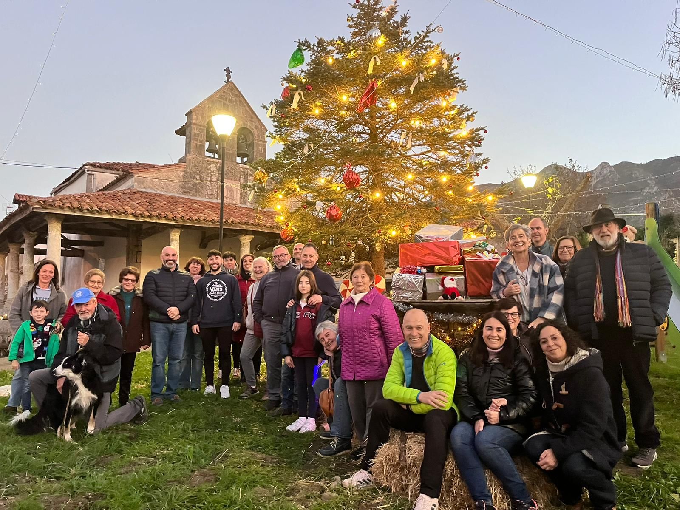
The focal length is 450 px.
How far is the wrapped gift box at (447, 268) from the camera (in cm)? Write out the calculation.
Edges: (433, 269), (463, 268)
Physical span ≈ 32.6 cm
Apparent span = sqrt((463 - 433)^2 + (269 - 268)^2) = 30 px
Distance = focal length * physical span / apparent span = 450 * 32.6 / 30 = 489.0 cm
